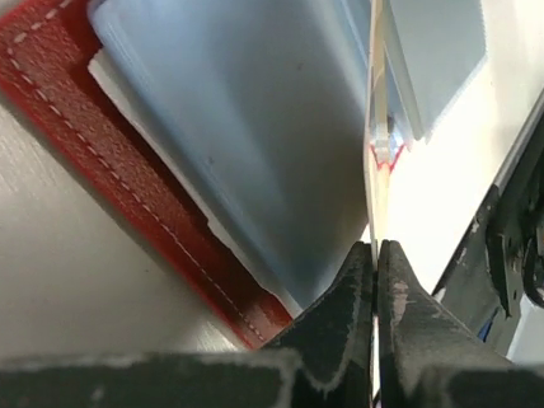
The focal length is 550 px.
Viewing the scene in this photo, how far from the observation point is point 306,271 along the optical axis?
139 mm

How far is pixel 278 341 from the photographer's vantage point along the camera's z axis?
0.275 feet

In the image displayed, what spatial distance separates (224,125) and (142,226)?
2.4cm

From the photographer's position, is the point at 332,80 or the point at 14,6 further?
the point at 332,80

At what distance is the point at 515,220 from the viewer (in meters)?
0.280

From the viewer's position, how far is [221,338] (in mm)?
132

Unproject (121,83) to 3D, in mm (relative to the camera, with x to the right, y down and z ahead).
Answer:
(-24, -20, 95)

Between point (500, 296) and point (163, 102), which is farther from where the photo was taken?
point (500, 296)

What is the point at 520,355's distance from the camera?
0.356 m

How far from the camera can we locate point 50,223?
3.86 inches

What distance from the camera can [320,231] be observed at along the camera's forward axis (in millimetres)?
142

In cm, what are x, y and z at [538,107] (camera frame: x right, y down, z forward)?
(17.1, -6.3, 32.8)

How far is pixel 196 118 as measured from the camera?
0.106m

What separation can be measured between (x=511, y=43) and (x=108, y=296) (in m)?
0.248

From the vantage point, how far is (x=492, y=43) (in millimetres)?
250

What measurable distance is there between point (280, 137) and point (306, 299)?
0.042 meters

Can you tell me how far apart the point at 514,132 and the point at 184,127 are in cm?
24.3

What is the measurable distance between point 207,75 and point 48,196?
34 millimetres

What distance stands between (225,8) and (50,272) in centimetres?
5.7

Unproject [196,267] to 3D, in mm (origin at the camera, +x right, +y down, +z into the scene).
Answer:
(-15, 13, 119)

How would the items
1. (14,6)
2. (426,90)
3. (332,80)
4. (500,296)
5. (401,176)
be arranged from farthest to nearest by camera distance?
(500,296) > (401,176) > (426,90) > (332,80) > (14,6)

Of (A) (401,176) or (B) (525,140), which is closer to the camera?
(A) (401,176)

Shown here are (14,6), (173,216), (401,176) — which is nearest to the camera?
(14,6)
